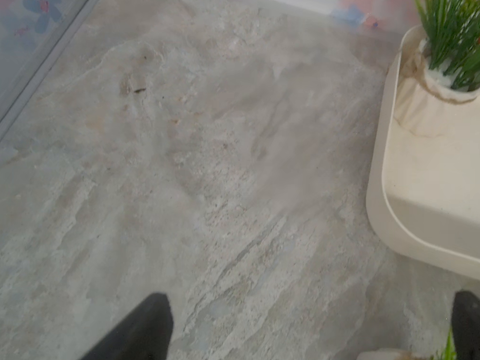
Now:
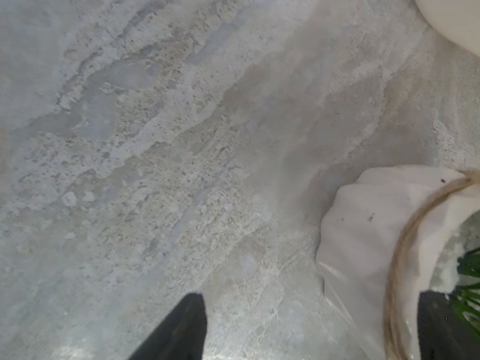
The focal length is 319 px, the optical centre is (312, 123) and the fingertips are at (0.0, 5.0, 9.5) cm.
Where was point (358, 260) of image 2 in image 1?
out of view
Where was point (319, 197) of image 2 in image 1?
out of view
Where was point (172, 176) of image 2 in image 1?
out of view
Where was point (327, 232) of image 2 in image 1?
out of view
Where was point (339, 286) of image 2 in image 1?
out of view
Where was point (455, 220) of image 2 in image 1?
out of view
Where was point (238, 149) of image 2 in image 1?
[278, 347]
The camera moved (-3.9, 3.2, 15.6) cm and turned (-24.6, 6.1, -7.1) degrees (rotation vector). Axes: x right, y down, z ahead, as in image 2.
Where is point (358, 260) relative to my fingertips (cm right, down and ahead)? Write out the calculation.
Match in image 1: out of view, so can't triangulate
Estimated depth ~ 13.2 cm
Right of the camera ~ 1.9 cm
Down from the camera ~ 5.3 cm
Offset = (right, down, depth) - fingertips = (1.9, 5.3, 13.2) - (0.0, 5.0, 9.5) = (1.9, 0.3, 3.7) cm
If I closed now, would that point be between the fingertips? no
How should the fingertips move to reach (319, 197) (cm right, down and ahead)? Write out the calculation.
Match in image 1: out of view, so can't triangulate
Estimated depth ~ 17.7 cm
Right of the camera ~ 0.4 cm
Down from the camera ~ 3.9 cm
Offset = (right, down, depth) - fingertips = (0.4, 3.9, 17.7) - (0.0, 5.0, 9.5) = (0.4, -1.1, 8.2) cm
If I closed now, would that point be between the fingertips? no
